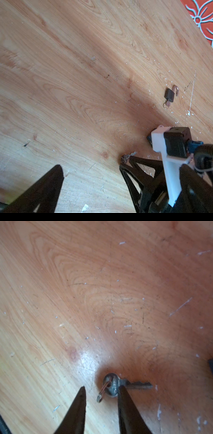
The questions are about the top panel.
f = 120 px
1. whats the distance to the key @ (123, 159) from the gripper fingers
18.8 centimeters
